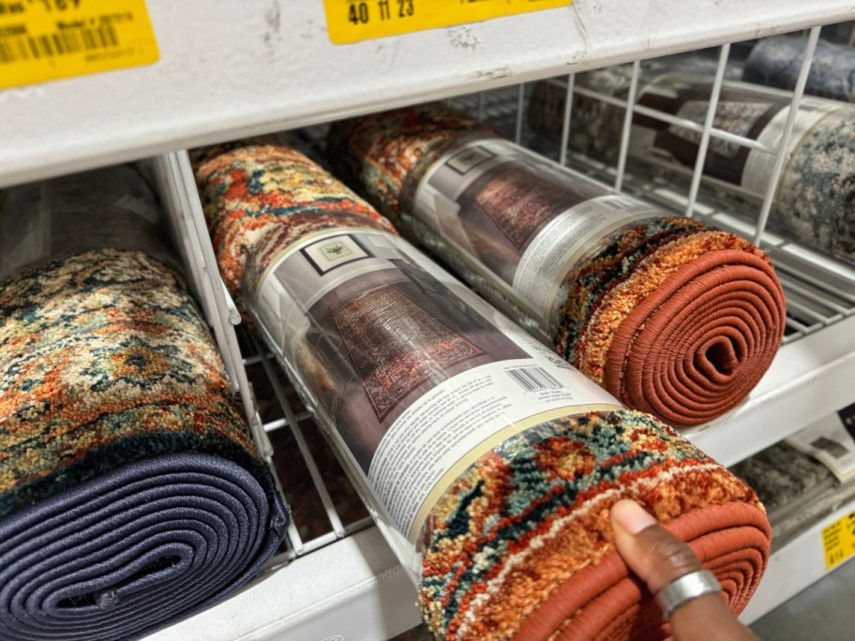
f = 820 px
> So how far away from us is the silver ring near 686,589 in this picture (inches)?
From the viewpoint of this photo, the silver ring near 686,589 is 11.6 inches away.
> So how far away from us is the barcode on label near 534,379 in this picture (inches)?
From the viewpoint of this photo, the barcode on label near 534,379 is 15.3 inches away.
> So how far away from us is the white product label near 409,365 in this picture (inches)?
From the viewpoint of this photo, the white product label near 409,365 is 16.0 inches away.
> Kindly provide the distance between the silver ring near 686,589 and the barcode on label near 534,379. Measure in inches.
The silver ring near 686,589 and the barcode on label near 534,379 sit about 4.9 inches from each other.
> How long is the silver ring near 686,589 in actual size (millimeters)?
The physical length of the silver ring near 686,589 comes to roughly 23 millimeters.
